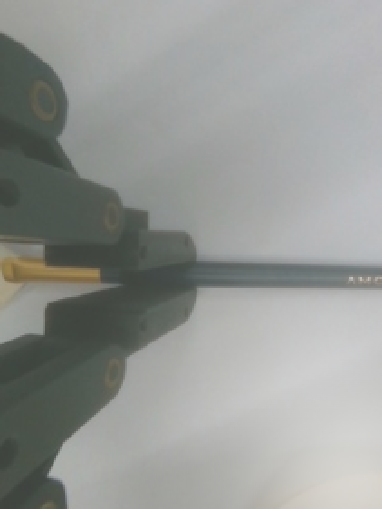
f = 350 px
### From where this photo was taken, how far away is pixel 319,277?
approximately 0.097 m

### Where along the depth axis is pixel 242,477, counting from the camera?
approximately 0.109 m

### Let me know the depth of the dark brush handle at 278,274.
approximately 0.100 m

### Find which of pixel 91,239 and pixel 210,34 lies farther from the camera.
pixel 210,34

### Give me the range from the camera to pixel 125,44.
approximately 0.110 m

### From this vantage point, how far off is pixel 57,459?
approximately 0.121 m

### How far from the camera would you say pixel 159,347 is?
approximately 0.112 m

